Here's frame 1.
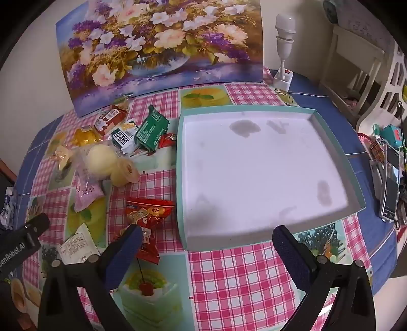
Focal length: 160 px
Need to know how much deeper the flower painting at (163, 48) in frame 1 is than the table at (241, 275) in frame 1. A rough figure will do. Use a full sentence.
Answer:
Subtracting the depth of the table at (241, 275) in frame 1 from that of the flower painting at (163, 48) in frame 1 gives 0.12 metres.
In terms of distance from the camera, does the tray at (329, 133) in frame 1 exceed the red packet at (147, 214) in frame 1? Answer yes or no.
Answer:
Yes
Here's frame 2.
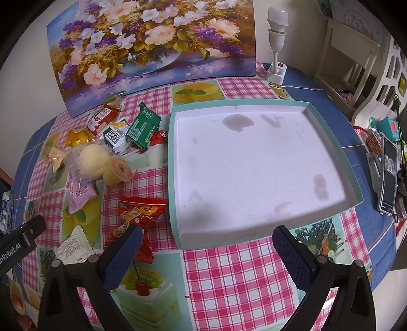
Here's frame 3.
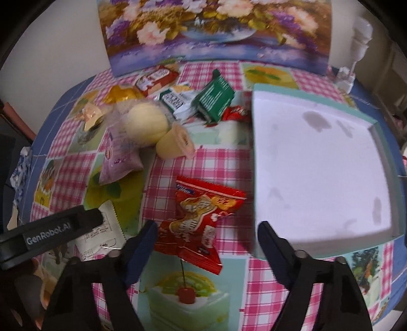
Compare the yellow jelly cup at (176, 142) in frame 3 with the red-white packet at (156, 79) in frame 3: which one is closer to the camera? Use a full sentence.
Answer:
Comparing the yellow jelly cup at (176, 142) in frame 3 with the red-white packet at (156, 79) in frame 3, the nearer to the camera is the yellow jelly cup.
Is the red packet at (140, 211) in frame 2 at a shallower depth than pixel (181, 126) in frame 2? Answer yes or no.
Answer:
Yes
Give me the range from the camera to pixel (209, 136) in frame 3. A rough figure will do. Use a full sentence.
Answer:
Pixel (209, 136) in frame 3 is at a depth of 0.20 metres.
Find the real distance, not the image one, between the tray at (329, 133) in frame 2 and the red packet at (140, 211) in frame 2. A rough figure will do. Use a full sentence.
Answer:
Measured in 3D, the distance from the tray at (329, 133) in frame 2 to the red packet at (140, 211) in frame 2 is 0.35 metres.
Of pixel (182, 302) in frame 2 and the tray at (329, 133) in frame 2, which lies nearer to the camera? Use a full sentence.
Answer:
In the depth comparison of pixel (182, 302) in frame 2 and the tray at (329, 133) in frame 2, the closer one is pixel (182, 302) in frame 2.
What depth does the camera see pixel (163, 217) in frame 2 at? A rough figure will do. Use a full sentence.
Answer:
From the lens, pixel (163, 217) in frame 2 is about 0.20 metres away.
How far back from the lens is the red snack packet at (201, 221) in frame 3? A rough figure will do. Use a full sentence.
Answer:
The red snack packet at (201, 221) in frame 3 has a depth from the camera of 0.11 metres.
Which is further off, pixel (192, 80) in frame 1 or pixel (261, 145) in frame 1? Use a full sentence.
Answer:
Comparing how far pixel (192, 80) in frame 1 and pixel (261, 145) in frame 1 are from the camera, the farther is pixel (192, 80) in frame 1.
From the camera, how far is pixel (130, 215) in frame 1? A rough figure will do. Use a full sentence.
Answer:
Relative to the camera, pixel (130, 215) in frame 1 sits at a depth of 0.17 metres.
